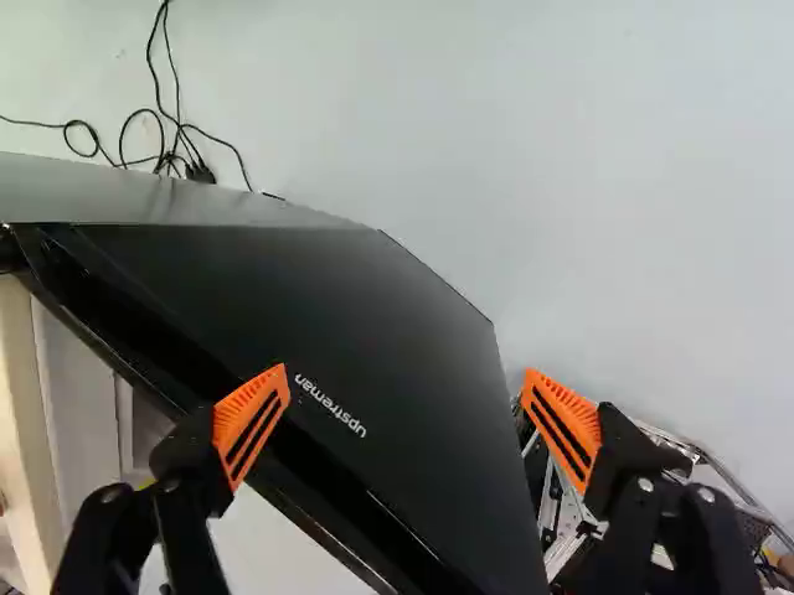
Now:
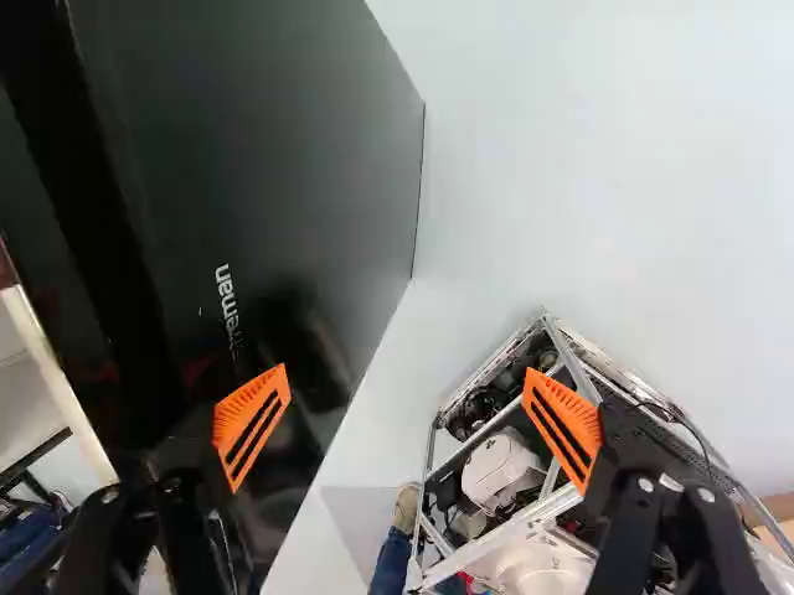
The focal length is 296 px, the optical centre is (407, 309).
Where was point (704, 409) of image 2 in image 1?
[730, 444]
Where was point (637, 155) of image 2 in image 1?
[561, 232]
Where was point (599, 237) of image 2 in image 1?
[555, 301]
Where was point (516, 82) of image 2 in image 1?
[447, 204]
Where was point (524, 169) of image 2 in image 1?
[472, 262]
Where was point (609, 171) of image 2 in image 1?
[543, 249]
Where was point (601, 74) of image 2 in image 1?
[510, 184]
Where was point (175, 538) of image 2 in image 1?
on the gripper
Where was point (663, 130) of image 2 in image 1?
[576, 209]
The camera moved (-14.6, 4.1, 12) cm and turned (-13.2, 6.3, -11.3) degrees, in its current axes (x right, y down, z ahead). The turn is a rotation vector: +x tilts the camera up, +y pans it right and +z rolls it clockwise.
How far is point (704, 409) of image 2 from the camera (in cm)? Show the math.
Same point in image 1: (730, 444)
Lens distortion: too large to triangulate
Depth ≈ 87.5 cm
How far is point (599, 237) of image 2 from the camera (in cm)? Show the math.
Same point in image 1: (555, 301)
Lens distortion: small
Without the rotation = (555, 301) rotated by (13.2, -6.3, 11.3) degrees = (524, 259)
Parallax in x = 524 - 599 = -75 px
Pixels from centre = 524 - 407 = 117 px
Depth = (focal length × move right - pixels from centre × move ahead) / parallax = (296 × (-14.6) - 117 × 12) / (-75) = (-4321.6 - 1404) / (-75) = -5725.6 / (-75) = 76.3 cm
